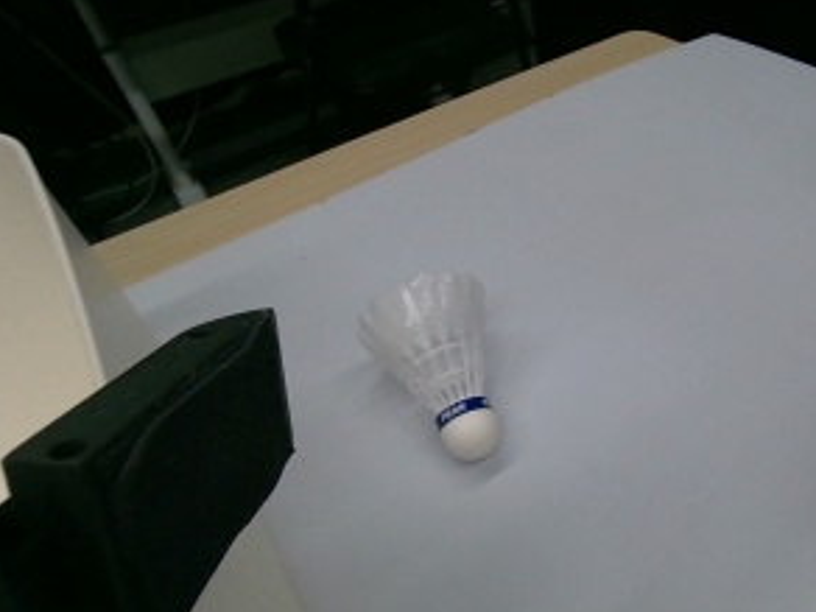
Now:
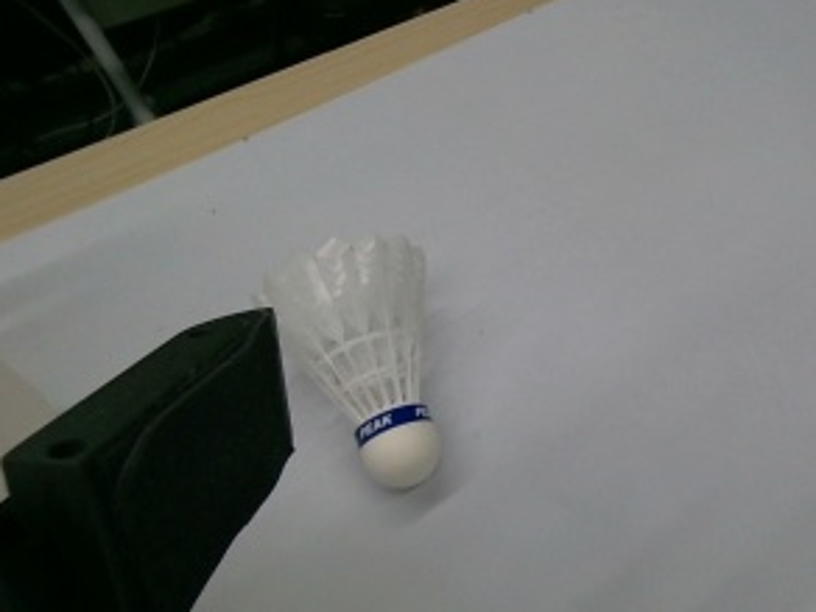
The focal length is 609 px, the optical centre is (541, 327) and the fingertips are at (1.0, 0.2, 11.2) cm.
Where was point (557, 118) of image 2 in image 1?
[582, 182]
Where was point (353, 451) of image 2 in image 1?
[433, 433]
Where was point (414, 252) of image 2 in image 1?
[477, 285]
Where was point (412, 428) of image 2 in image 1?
[479, 414]
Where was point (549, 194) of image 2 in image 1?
[579, 241]
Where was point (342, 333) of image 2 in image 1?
[428, 344]
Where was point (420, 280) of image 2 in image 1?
[481, 306]
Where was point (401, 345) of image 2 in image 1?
[470, 352]
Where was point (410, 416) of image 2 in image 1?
[478, 405]
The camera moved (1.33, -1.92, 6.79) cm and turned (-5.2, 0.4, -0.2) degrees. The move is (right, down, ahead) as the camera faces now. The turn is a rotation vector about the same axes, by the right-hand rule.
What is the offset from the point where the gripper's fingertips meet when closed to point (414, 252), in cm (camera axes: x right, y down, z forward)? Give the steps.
In image 1: (477, 285)
Lens distortion: small
Corrected for the turn = (477, 285) rotated by (5.2, -0.4, 0.2) degrees = (472, 229)
Parallax in x = 472 - 414 = 58 px
Pixels from centre = 472 - 541 = -69 px
Depth = (focal length · move right - pixels from centre · move ahead) / parallax = (609 · 1.33 - (-69) · 6.79) / 58 = (809.97 - (-468.51)) / 58 = 1278.48 / 58 = 22.0 cm
Right of the camera = (x - centre x) · depth / focal length = (414 - 541) · 22.0 / 609 = -4.6 cm
Down from the camera = (y - centre y) · depth / focal length = (252 - 327) · 22.0 / 609 = -2.7 cm
Offset = (right, down, depth) - fingertips = (-4.6, -2.7, 22.0) - (1.0, 0.2, 11.2) = (-5.6, -2.9, 10.8) cm
Would the fingertips close on that exact spot? no
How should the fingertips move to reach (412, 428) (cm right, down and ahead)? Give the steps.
In image 1: (479, 414)
Lens distortion: small
Corrected for the turn = (479, 414) rotated by (5.2, -0.4, 0.2) degrees = (475, 358)
Parallax in y = 358 - 428 = -70 px
Pixels from centre = 358 - 327 = 31 px
Depth = (focal length · move down - pixels from centre · move ahead) / parallax = (609 · (-1.92) - 31 · 6.79) / (-70) = (-1169.28 - 210.49) / (-70) = -1379.77 / (-70) = 19.7 cm
Right of the camera = (x - centre x) · depth / focal length = (412 - 541) · 19.7 / 609 = -4.2 cm
Down from the camera = (y - centre y) · depth / focal length = (428 - 327) · 19.7 / 609 = 3.3 cm
Offset = (right, down, depth) - fingertips = (-4.2, 3.3, 19.7) - (1.0, 0.2, 11.2) = (-5.2, 3.1, 8.5) cm
Would the fingertips close on that exact spot? no
